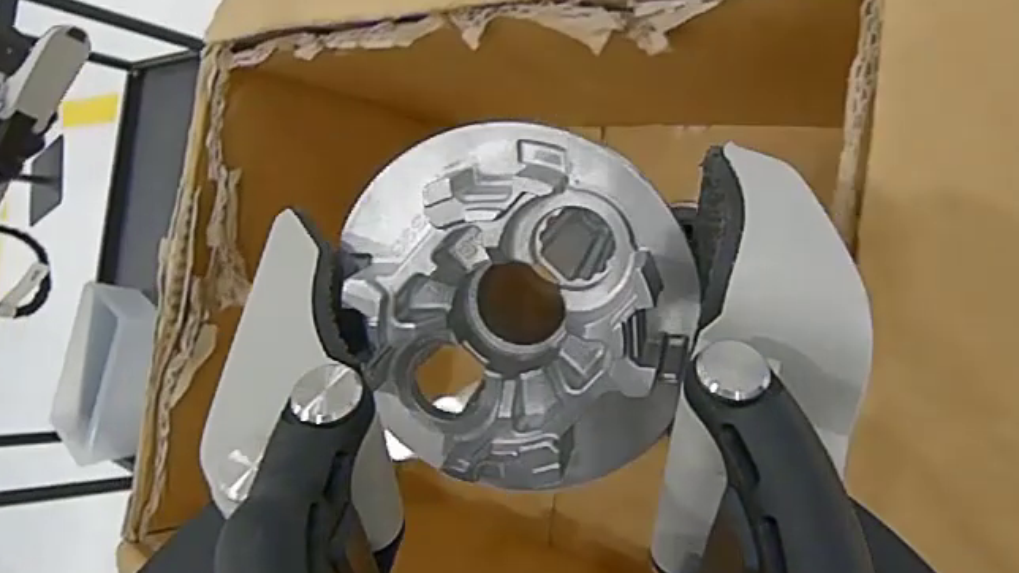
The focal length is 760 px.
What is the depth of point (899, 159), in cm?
16.1
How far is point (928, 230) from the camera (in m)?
0.157
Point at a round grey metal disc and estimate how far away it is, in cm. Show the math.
Position in the image: (510, 325)
Edges: (520, 124), (520, 488)
Size in pixels = 488 - 124 = 364 px
Actual size ≈ 5.8 cm
Depth = focal length * actual size / size in pixels = 760 * 5.8 / 364 = 12.1 cm
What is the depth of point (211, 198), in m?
0.346
